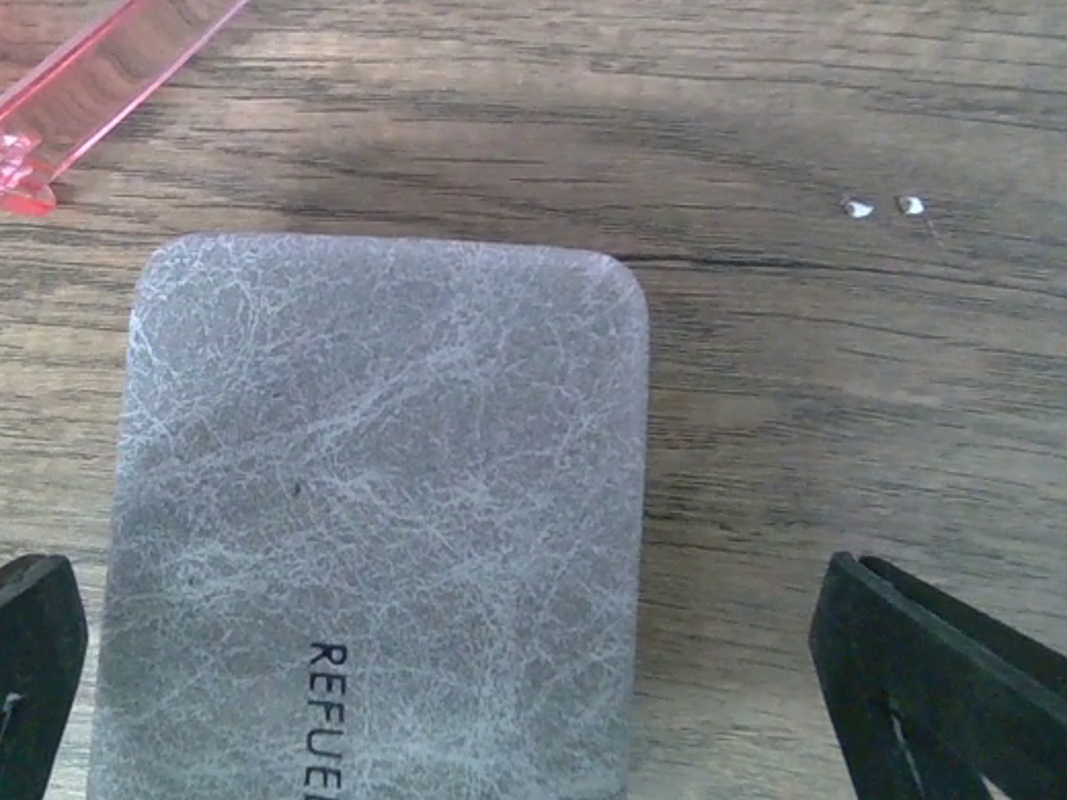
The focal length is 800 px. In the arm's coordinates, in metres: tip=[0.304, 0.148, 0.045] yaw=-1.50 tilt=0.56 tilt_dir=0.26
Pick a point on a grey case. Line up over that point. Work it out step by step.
Grey case: pixel (372, 587)
Going straight down, the gripper lands at: (448, 604)
Error right in the image: about -0.008 m
Error up in the image: about 0.003 m
Image right, in the arm's axes = (cos(yaw), sin(yaw)) = (cos(-1.50), sin(-1.50)) = (0.071, -0.997)
Image up, in the arm's axes = (-sin(yaw), cos(yaw)) = (0.997, 0.071)
Move = error right * image right + error up * image up = -0.008 * (0.071, -0.997) + 0.003 * (0.997, 0.071) = (0.002, 0.008) m
New position = tip + move = (0.304, 0.148) + (0.002, 0.008) = (0.306, 0.156) m
Length of the move = sqrt(0.002^2 + 0.008^2) = 0.008 m
Already lined up (within 0.02 m)? 0.008 < 0.02, so yes
